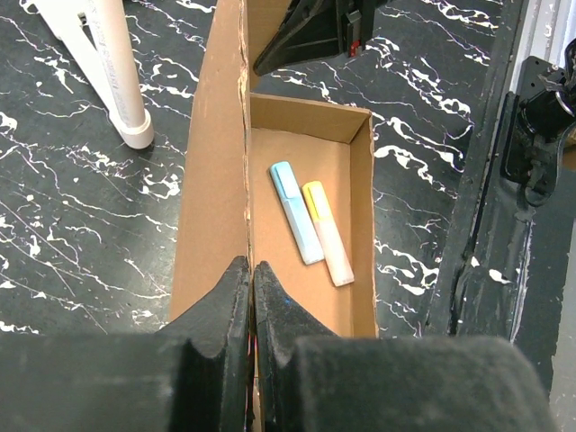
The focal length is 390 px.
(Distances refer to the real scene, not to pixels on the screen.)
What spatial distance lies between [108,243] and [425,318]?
0.352 m

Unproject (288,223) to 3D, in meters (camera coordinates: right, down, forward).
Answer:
(0.000, 0.008, 0.430)

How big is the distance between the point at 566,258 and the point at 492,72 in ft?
0.878

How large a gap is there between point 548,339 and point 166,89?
531mm

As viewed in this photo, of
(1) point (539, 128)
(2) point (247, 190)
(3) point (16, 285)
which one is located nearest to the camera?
(2) point (247, 190)

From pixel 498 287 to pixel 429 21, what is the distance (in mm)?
375

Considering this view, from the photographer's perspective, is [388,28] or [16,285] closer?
[16,285]

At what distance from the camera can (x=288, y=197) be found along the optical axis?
0.423m

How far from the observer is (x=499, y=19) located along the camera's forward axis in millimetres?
597

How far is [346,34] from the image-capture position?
33.0cm

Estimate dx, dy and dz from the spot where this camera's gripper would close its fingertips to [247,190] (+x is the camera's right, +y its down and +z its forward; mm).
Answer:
(-2, -29, 2)

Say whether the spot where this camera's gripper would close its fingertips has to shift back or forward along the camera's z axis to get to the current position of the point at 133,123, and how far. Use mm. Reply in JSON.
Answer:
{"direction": "forward", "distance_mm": 220}

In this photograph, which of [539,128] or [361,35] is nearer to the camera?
[361,35]

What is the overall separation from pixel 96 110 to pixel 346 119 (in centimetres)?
28.2

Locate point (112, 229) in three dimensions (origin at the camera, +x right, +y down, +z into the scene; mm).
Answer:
(-184, 15, 393)

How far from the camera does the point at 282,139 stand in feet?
1.491

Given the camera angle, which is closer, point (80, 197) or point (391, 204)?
point (80, 197)

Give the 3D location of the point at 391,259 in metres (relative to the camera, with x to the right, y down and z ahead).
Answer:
(0.116, 0.050, 0.453)

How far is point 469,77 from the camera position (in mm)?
553

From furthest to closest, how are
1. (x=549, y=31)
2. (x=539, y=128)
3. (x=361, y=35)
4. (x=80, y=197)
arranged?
(x=549, y=31), (x=539, y=128), (x=80, y=197), (x=361, y=35)

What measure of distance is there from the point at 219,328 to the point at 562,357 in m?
0.522

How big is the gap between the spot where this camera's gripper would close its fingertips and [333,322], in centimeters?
28.5

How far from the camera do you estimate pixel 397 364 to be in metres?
0.032

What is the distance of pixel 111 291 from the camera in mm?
377

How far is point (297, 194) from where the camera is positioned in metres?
0.425

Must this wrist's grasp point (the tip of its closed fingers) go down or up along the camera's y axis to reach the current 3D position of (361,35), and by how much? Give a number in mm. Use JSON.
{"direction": "up", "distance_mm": 170}

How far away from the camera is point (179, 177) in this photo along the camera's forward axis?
42.5 cm
